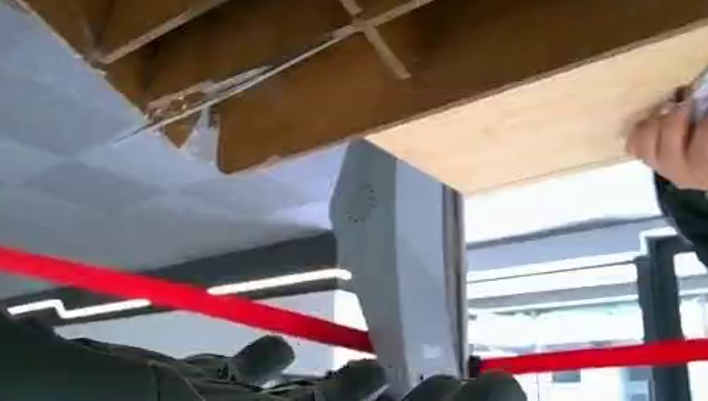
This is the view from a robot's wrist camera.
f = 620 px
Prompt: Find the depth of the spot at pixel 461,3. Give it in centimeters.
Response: roughly 20.7 cm

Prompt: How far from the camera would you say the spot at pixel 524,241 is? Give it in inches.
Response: roughly 141.3 in

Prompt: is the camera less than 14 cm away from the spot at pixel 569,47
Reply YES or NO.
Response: NO

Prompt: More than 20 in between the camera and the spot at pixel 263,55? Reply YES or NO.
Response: NO

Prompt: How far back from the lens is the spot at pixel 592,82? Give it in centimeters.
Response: roughly 46.0 cm

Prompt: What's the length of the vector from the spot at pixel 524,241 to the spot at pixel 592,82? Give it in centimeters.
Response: roughly 325.0 cm

